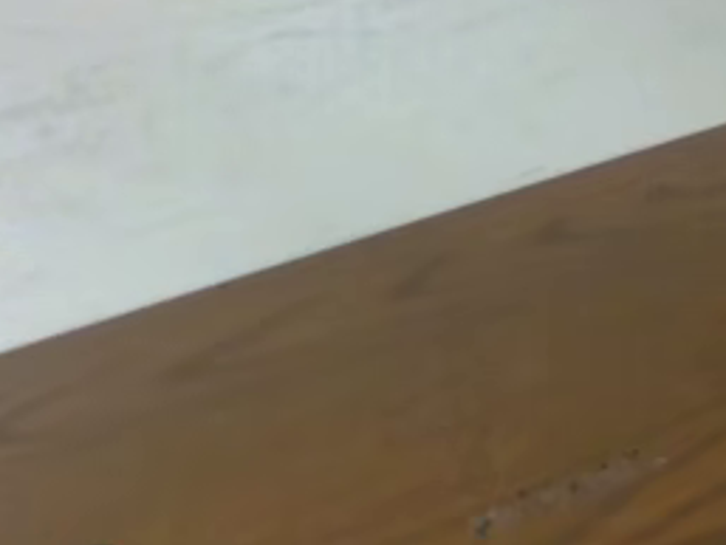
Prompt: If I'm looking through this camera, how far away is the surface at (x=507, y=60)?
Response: Looks like 56.2cm.

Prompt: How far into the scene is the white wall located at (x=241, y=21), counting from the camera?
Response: The camera is 55.5cm from the white wall located at (x=241, y=21).

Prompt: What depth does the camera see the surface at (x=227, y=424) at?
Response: I'd estimate 47.3cm.

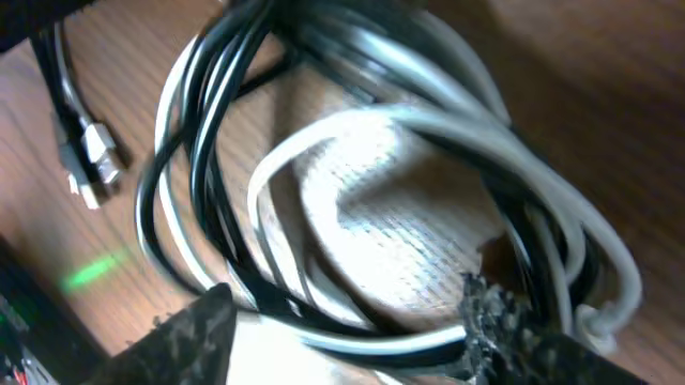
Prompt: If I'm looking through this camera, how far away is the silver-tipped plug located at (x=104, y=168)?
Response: Looks like 17.0cm.

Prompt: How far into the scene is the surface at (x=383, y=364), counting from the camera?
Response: The camera is 11.9cm from the surface at (x=383, y=364).

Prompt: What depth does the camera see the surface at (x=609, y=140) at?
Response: I'd estimate 7.4cm.

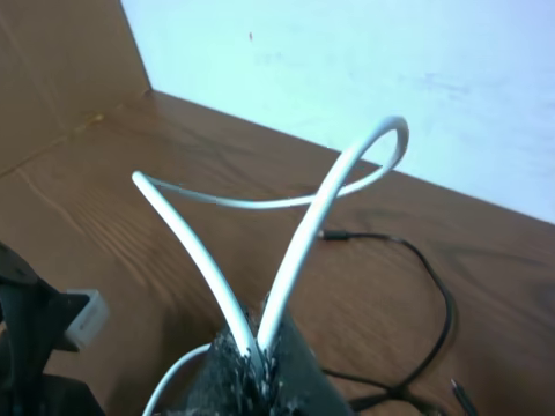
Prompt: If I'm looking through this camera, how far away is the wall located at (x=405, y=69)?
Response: Looks like 46.0cm.

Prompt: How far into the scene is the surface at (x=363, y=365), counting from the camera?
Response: The camera is 37.0cm from the surface at (x=363, y=365).

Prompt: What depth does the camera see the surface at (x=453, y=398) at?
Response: I'd estimate 34.1cm.

